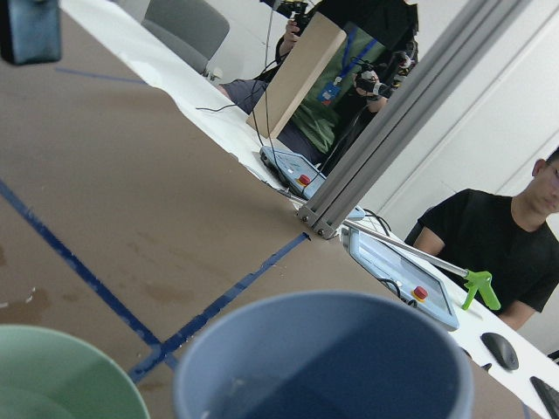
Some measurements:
Prompt: Work out how much farther the spot at column 200, row 26 lies from the camera than the spot at column 74, row 311 does. Tell me briefly.
Response: Approximately 2.039 m.

Prompt: Work out how much farther the spot at column 449, row 178 lies from the camera than the spot at column 60, row 298 does. Tell me briefly.
Response: Approximately 2.086 m.

Prompt: Work out how much farther the spot at column 531, row 398 lies from the camera than the spot at column 5, row 284 does. Tell me briefly.
Response: Approximately 0.637 m.

